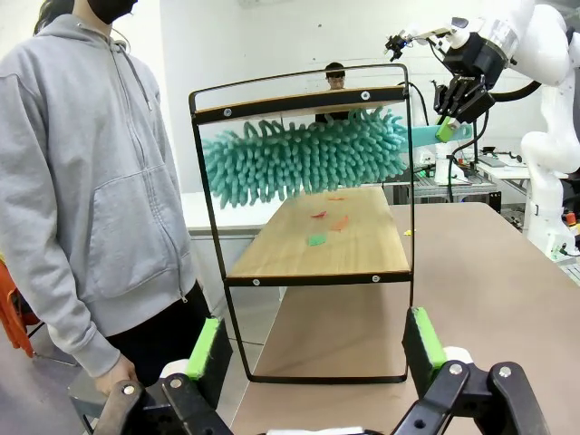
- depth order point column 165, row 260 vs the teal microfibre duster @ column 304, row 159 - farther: point column 165, row 260
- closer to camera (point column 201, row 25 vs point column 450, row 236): point column 450, row 236
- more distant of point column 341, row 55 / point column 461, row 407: point column 341, row 55
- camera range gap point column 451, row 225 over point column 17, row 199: 21 in
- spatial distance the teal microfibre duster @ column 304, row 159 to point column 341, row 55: 123 in
